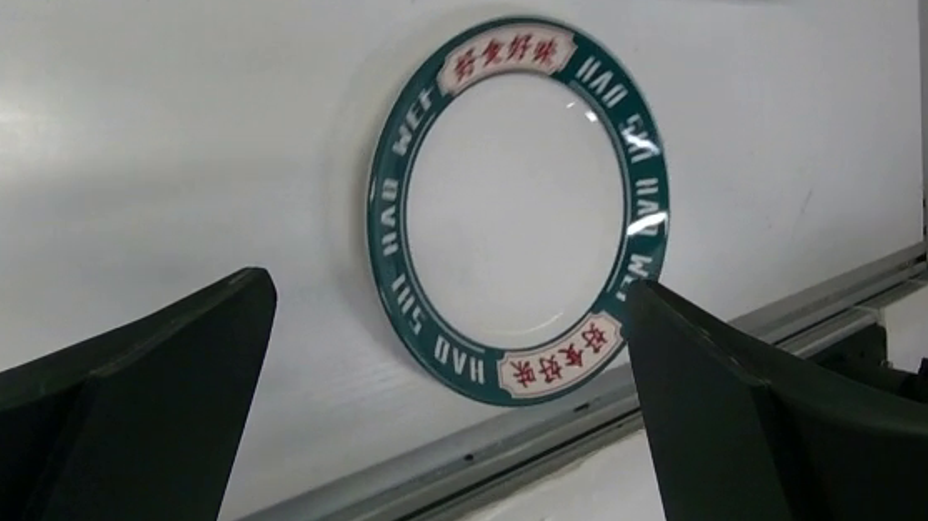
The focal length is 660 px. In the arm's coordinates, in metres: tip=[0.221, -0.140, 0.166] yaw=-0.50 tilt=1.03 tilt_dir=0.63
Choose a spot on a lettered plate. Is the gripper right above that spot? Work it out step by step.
Lettered plate: at (513, 210)
Where the gripper would land: (246, 253)
Error right in the picture ≈ 0.137 m
Error up in the picture ≈ 0.020 m
Picture right, in the arm's axes = (cos(yaw), sin(yaw)) = (cos(-0.50), sin(-0.50)) = (0.878, -0.479)
Picture up, in the arm's axes = (-sin(yaw), cos(yaw)) = (0.479, 0.878)
Move = error right × picture right + error up × picture up = 0.137 × (0.878, -0.479) + 0.020 × (0.479, 0.878) = (0.130, -0.048) m
Target = tip + move = (0.221, -0.140) + (0.130, -0.048) = (0.351, -0.188) m
Length of the move = √(0.130² + (-0.048)²) = 0.139 m
Lined up (within 0.02 m)? 0.139 ≥ 0.02, so no
